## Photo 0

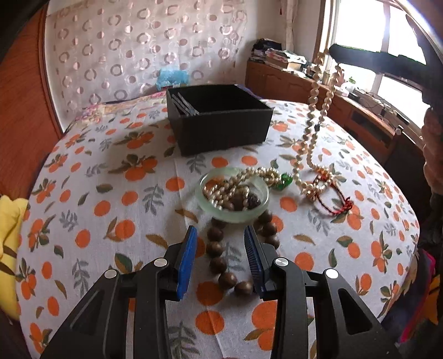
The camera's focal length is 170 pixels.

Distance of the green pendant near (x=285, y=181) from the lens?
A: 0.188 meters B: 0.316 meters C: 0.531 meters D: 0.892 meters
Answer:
A: 0.188 meters
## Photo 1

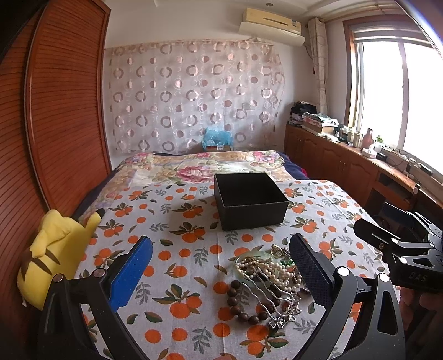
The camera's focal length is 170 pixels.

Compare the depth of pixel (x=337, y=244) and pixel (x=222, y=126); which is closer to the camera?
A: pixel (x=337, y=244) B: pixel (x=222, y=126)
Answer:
A: pixel (x=337, y=244)
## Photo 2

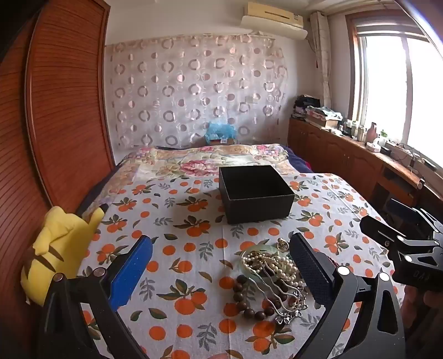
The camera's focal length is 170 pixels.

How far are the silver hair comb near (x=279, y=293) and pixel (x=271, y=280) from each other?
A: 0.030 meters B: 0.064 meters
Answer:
A: 0.030 meters
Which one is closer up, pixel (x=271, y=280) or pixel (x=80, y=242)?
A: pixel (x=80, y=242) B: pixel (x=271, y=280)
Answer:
B: pixel (x=271, y=280)
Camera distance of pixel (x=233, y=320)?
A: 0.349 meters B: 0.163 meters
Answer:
B: 0.163 meters
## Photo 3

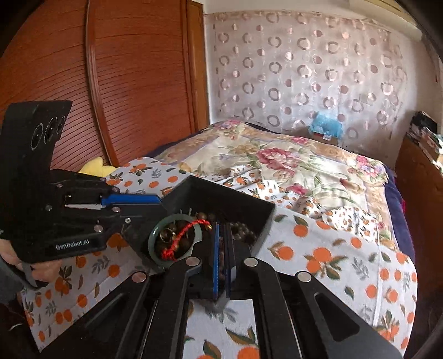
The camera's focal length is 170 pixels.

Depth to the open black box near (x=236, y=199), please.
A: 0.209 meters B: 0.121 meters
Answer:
A: 0.209 meters
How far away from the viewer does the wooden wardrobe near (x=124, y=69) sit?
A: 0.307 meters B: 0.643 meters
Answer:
B: 0.643 meters
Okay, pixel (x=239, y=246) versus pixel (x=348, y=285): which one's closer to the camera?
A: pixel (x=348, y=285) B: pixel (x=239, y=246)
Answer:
B: pixel (x=239, y=246)
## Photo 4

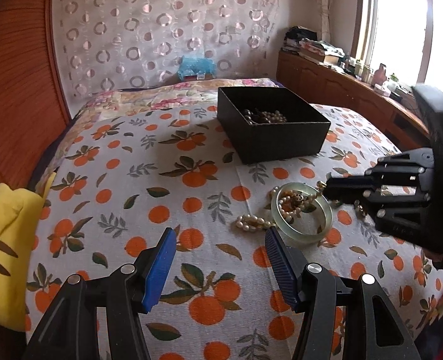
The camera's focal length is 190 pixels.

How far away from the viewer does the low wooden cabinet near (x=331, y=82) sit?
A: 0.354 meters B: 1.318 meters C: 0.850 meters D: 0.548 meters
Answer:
B: 1.318 meters
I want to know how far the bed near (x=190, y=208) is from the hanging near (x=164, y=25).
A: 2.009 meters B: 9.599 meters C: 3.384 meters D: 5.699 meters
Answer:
A: 2.009 meters
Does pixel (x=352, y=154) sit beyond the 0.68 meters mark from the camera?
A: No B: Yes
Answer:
A: No
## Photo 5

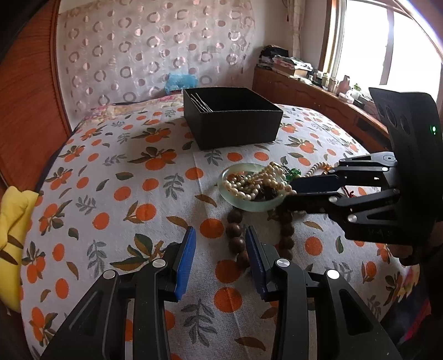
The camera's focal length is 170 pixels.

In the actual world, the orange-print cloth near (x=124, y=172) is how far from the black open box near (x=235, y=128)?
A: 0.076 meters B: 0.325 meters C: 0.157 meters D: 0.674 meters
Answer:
C: 0.157 meters
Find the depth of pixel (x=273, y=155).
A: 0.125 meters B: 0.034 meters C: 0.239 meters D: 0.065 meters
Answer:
C: 0.239 meters
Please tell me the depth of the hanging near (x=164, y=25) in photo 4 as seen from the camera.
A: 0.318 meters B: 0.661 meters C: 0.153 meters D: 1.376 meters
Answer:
D: 1.376 meters
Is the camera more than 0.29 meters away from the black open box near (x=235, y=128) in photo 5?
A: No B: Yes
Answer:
A: No
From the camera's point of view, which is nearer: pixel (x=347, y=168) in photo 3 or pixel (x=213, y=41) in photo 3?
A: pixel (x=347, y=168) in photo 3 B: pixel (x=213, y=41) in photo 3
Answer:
A: pixel (x=347, y=168) in photo 3
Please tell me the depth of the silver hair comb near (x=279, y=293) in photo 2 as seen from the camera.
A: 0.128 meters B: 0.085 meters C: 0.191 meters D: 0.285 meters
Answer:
C: 0.191 meters
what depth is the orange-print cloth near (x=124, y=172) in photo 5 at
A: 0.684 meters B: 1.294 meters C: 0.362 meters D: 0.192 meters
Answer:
D: 0.192 meters
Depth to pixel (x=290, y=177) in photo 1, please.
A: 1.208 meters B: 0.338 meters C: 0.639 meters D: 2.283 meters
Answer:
A: 1.208 meters
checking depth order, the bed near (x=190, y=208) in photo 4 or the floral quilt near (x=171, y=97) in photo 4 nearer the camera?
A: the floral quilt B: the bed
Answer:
B: the bed
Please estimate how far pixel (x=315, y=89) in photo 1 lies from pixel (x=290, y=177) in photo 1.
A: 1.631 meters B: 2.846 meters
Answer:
A: 1.631 meters
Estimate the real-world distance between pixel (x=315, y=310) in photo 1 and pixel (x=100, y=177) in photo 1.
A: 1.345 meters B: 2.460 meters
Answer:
A: 1.345 meters
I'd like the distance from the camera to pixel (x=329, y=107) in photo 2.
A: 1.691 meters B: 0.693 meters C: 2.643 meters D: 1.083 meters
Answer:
A: 1.691 meters
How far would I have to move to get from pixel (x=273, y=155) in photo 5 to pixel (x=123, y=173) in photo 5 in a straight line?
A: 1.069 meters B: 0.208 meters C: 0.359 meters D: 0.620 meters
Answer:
B: 0.208 meters
